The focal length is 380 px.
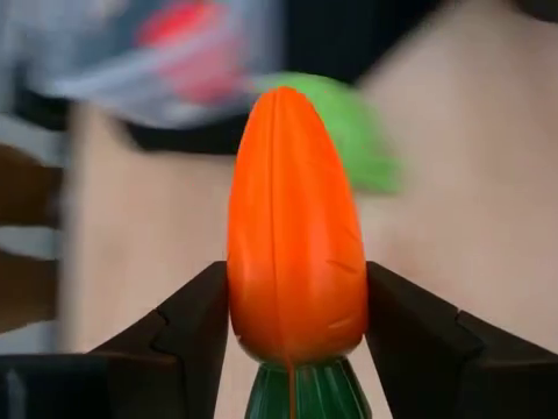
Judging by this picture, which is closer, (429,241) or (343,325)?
(343,325)

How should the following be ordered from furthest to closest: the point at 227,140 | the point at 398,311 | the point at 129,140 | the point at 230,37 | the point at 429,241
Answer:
the point at 129,140, the point at 227,140, the point at 429,241, the point at 230,37, the point at 398,311

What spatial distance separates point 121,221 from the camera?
277 mm

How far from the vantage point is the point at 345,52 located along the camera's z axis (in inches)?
8.67

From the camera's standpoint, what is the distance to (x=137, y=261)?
0.866ft

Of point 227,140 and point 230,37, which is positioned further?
point 227,140

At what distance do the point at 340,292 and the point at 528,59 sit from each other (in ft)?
0.586

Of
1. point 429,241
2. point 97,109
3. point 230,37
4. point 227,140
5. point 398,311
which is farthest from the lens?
point 97,109

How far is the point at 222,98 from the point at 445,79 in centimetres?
12.4

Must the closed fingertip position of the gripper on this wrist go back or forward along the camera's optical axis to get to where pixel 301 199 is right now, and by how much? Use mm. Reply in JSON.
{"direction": "back", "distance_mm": 19}

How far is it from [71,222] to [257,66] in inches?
7.96

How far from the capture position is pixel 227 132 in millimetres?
241

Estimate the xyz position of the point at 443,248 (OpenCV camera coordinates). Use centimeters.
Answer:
(8.2, 1.9, 19.0)

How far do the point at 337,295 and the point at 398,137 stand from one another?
5.74 inches

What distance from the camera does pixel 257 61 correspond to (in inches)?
7.87

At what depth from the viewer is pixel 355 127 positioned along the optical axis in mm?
181

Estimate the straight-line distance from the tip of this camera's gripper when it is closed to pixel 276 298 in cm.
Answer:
2.5

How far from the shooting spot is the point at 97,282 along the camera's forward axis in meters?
0.275

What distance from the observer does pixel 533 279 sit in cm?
17.3

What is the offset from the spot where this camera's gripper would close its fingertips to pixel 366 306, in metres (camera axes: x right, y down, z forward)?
(0.014, 0.004, -0.017)

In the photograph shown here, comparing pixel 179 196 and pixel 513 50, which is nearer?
pixel 513 50

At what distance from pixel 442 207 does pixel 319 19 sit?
0.134 metres

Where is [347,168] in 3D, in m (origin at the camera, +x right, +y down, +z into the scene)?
(0.033, -0.020, 0.186)

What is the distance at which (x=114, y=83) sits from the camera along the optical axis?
0.573 ft

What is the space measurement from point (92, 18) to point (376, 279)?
0.779 feet

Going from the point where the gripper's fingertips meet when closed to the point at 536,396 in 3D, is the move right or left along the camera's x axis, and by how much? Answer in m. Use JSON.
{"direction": "right", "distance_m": 0.026}

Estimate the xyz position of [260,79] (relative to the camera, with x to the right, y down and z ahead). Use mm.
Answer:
(-10, -74, 216)
